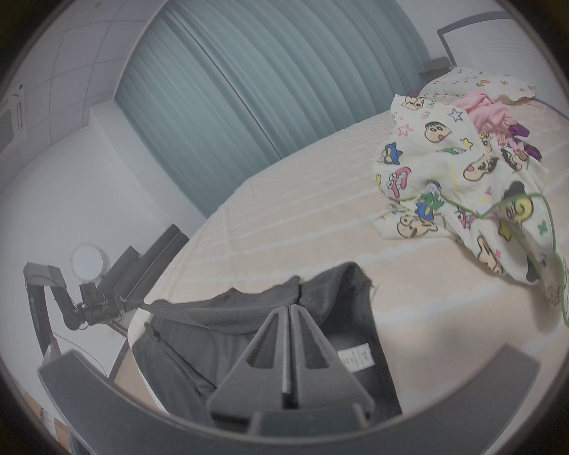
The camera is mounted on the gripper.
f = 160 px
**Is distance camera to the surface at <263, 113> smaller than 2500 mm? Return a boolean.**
true

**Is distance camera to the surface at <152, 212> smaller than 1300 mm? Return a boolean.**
false

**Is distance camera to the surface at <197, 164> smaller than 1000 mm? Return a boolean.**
false

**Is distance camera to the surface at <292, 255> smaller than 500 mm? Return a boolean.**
true

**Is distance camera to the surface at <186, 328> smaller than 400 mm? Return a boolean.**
true

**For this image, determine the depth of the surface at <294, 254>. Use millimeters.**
Close to 266 mm.

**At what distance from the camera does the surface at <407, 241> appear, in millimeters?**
162 mm, roughly.

